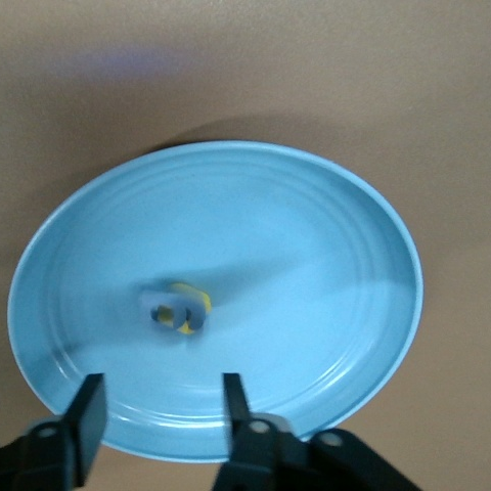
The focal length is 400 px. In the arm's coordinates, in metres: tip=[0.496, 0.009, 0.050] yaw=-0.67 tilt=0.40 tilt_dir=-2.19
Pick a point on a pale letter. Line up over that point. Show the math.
Pale letter: at (164, 308)
Where the gripper would land: (164, 320)
Gap right in the image ≈ 0.000 m
Gap up in the image ≈ 0.006 m
Image right, in the arm's axes = (cos(yaw), sin(yaw)) = (cos(-0.67), sin(-0.67)) = (0.784, -0.621)
Image up, in the arm's axes = (-sin(yaw), cos(yaw)) = (0.621, 0.784)
Move = gap right · image right + gap up · image up = 0.000 · (0.784, -0.621) + 0.006 · (0.621, 0.784) = (0.004, 0.005) m
Target = tip + move = (0.496, 0.009) + (0.004, 0.005) = (0.500, 0.014) m
Length of the move = √(0.004² + 0.005²) = 0.006 m
Lined up already (within 0.02 m)? 0.006 < 0.02, so yes
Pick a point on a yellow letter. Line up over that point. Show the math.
Yellow letter: at (189, 303)
Where the gripper would land: (164, 320)
Gap right in the image ≈ 0.013 m
Gap up in the image ≈ 0.011 m
Image right, in the arm's axes = (cos(yaw), sin(yaw)) = (cos(-0.67), sin(-0.67)) = (0.784, -0.621)
Image up, in the arm's axes = (-sin(yaw), cos(yaw)) = (0.621, 0.784)
Move = gap right · image right + gap up · image up = 0.013 · (0.784, -0.621) + 0.011 · (0.621, 0.784) = (0.017, 0.001) m
Target = tip + move = (0.496, 0.009) + (0.017, 0.001) = (0.513, 0.010) m
Length of the move = √(0.017² + 0.001²) = 0.017 m
Lined up already (within 0.02 m)? 0.017 < 0.02, so yes
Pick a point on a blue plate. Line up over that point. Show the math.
Blue plate: at (320, 256)
Where the gripper would land: (164, 320)
Gap right in the image ≈ 0.078 m
Gap up in the image ≈ 0.032 m
Image right, in the arm's axes = (cos(yaw), sin(yaw)) = (cos(-0.67), sin(-0.67)) = (0.784, -0.621)
Image up, in the arm's axes = (-sin(yaw), cos(yaw)) = (0.621, 0.784)
Move = gap right · image right + gap up · image up = 0.078 · (0.784, -0.621) + 0.032 · (0.621, 0.784) = (0.081, -0.023) m
Target = tip + move = (0.496, 0.009) + (0.081, -0.023) = (0.577, -0.014) m
Length of the move = √(0.081² + (-0.023)²) = 0.084 m
Lined up already (within 0.02 m)? 0.084 ≥ 0.02, so no
